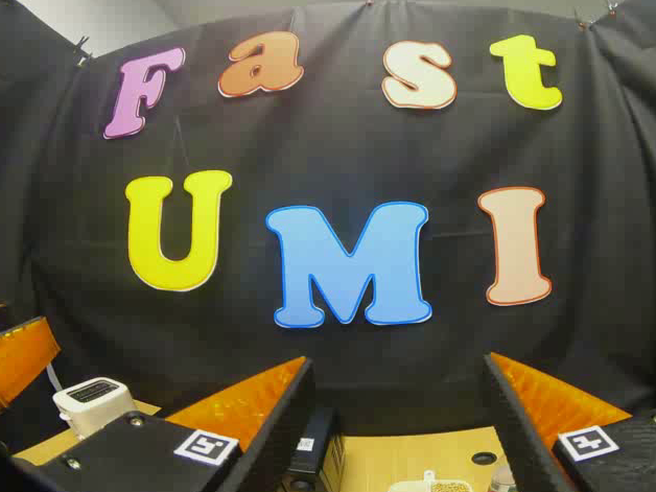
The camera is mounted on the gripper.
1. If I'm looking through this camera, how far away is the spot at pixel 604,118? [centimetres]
approximately 53.5 centimetres
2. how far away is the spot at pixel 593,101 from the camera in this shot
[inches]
approximately 21.5 inches
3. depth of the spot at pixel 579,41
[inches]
approximately 21.6 inches
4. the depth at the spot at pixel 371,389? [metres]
approximately 0.659 metres
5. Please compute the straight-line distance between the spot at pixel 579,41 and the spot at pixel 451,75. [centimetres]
approximately 44.1 centimetres
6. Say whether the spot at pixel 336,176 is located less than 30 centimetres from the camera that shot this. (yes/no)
no
